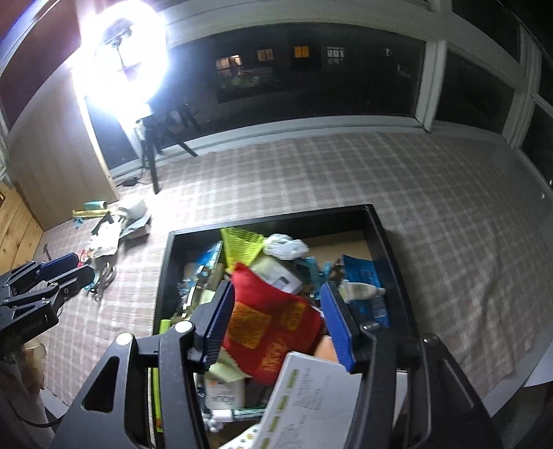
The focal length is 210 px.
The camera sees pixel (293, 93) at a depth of 19 inches.
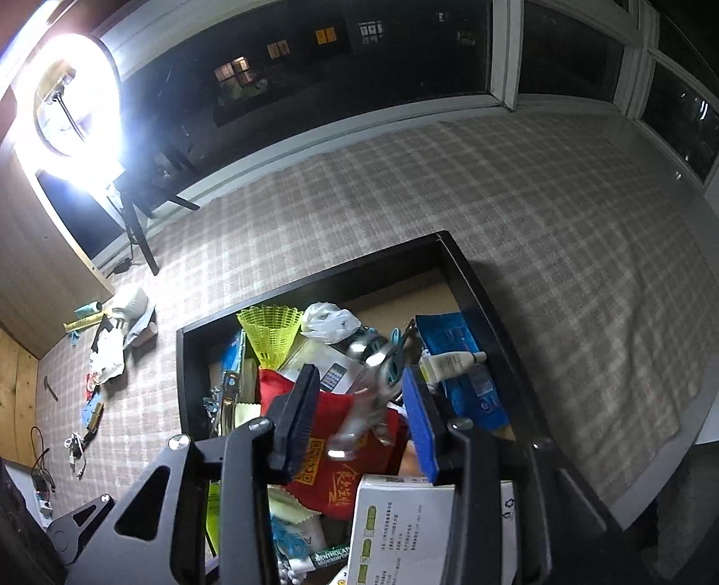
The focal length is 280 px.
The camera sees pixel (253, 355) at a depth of 10 inches.
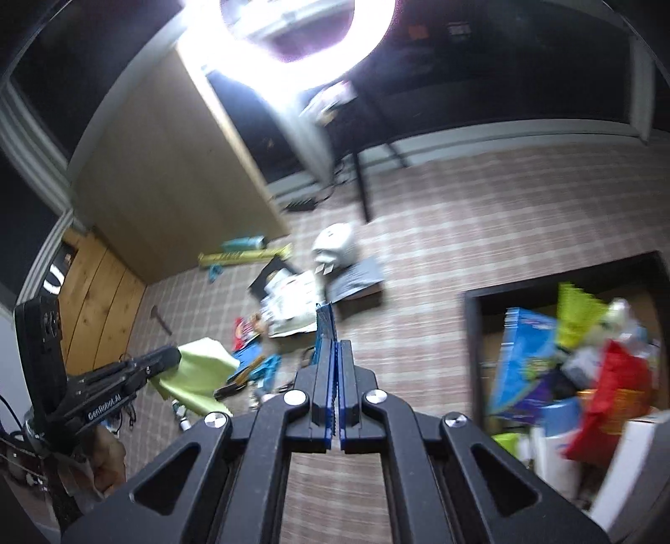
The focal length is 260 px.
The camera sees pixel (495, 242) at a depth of 11 inches.
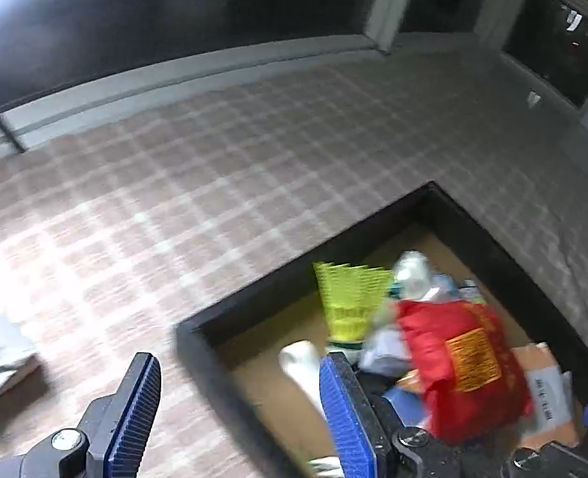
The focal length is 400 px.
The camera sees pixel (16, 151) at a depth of 14 inches.
